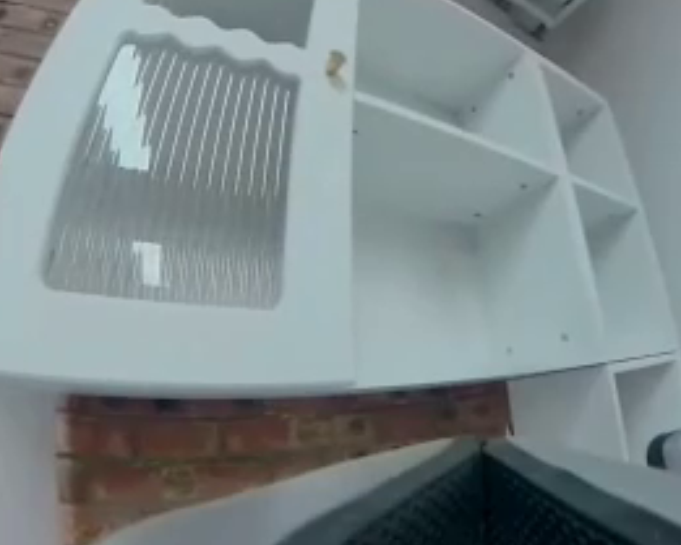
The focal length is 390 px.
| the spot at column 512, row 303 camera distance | 0.668 m |
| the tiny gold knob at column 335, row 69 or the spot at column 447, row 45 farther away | The spot at column 447, row 45 |
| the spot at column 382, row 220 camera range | 0.712 m |
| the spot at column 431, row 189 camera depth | 0.649 m |
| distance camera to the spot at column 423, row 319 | 0.680 m |
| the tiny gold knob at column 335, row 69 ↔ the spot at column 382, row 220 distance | 0.329 m |
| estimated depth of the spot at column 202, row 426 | 0.576 m |
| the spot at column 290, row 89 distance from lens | 0.406 m |
